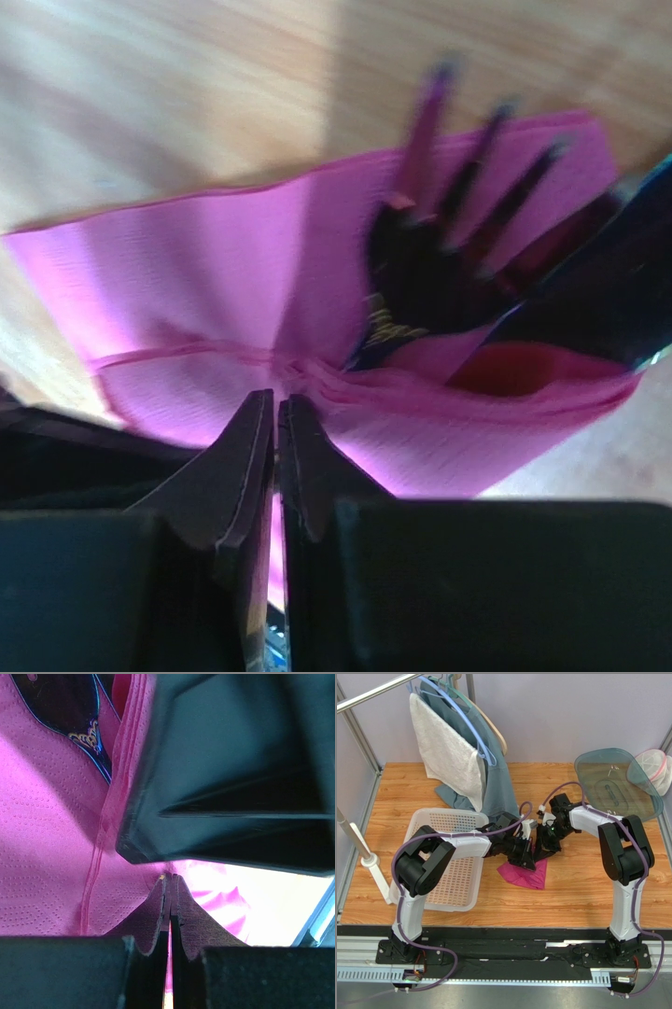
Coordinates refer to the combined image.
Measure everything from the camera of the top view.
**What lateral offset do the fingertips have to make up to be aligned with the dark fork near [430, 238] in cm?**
2.6 centimeters to the right

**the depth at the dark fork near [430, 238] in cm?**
10.0 centimeters

